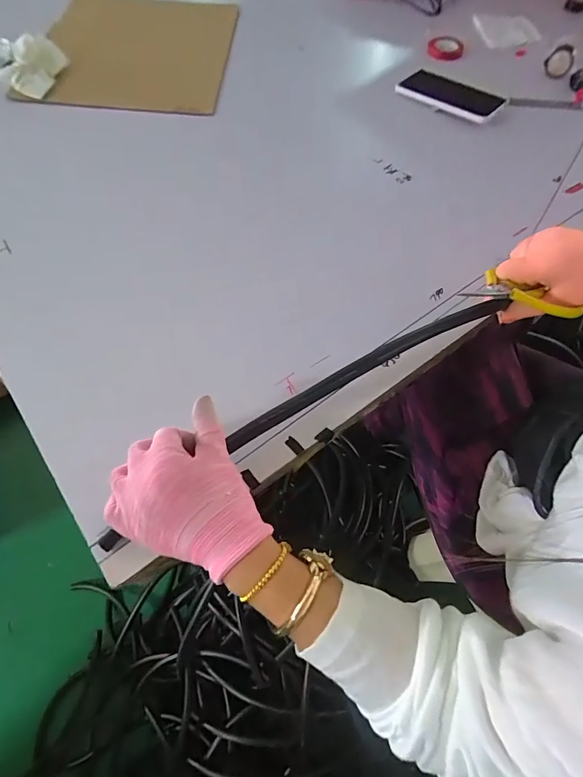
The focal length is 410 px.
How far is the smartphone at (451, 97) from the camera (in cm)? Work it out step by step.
Edge pixels: (402, 80), (497, 113)
True size parallel to the image plane ≈ 15.7 cm
Size in pixels = √((497 − 402)² + (113 − 80)²) = 101 px
Distance = focal length × true size / size in pixels = 410 × 15.7 / 101 = 63.7 cm
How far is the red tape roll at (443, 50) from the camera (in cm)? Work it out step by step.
Edge pixels: (427, 48), (463, 48)
True size parallel to the image plane ≈ 6.4 cm
Size in pixels = 463 − 427 = 36 px
Distance = focal length × true size / size in pixels = 410 × 6.4 / 36 = 72.9 cm
